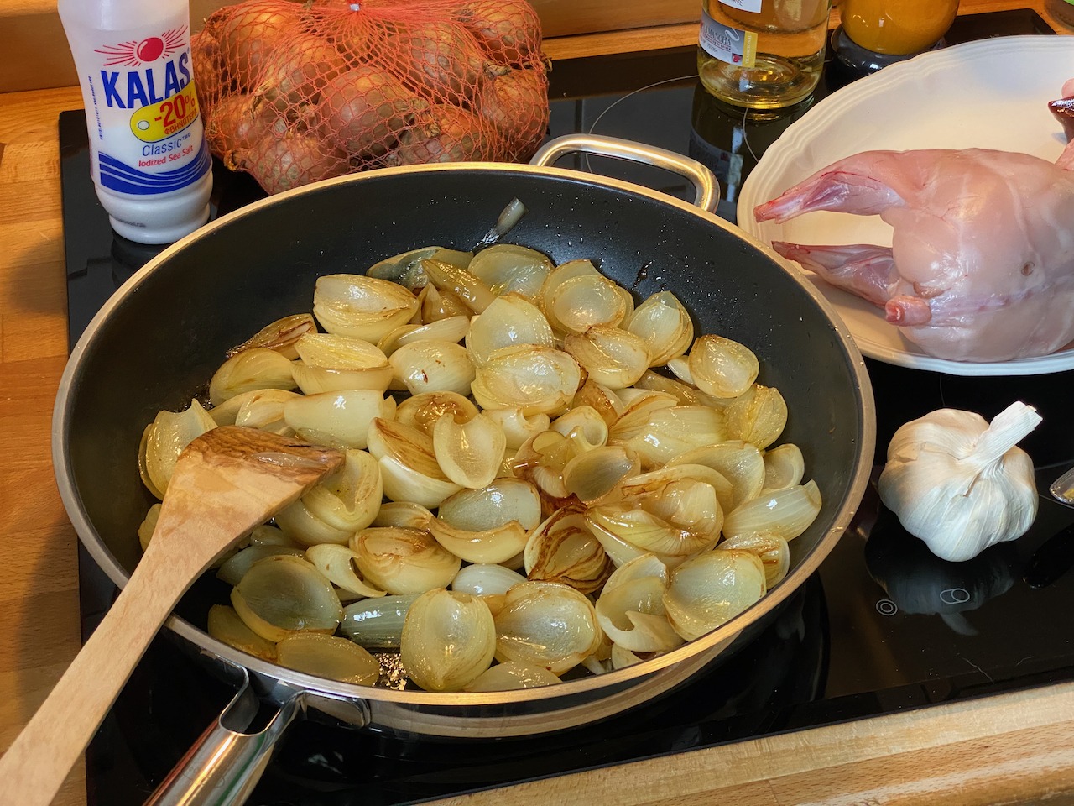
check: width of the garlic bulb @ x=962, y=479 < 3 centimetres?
No
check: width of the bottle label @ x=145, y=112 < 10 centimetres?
Yes
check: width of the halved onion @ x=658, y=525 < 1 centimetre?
No
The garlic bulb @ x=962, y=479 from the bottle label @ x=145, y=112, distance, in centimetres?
It's about 40.9 centimetres.
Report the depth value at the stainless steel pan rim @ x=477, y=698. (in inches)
I'd say 19.5 inches.
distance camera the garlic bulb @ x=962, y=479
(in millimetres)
It's roughly 602 millimetres from the lens.
